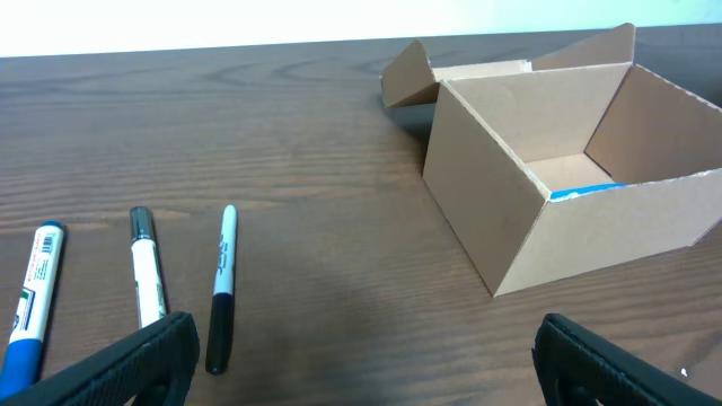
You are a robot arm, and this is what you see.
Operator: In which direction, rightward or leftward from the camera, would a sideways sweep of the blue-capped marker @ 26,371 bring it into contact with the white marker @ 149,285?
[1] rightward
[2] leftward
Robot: [1]
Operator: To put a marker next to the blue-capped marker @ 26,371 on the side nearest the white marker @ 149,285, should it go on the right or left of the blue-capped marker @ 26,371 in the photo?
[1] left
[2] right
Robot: [2]
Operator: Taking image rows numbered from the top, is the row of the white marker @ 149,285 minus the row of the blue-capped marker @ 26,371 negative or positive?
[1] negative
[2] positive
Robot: [1]
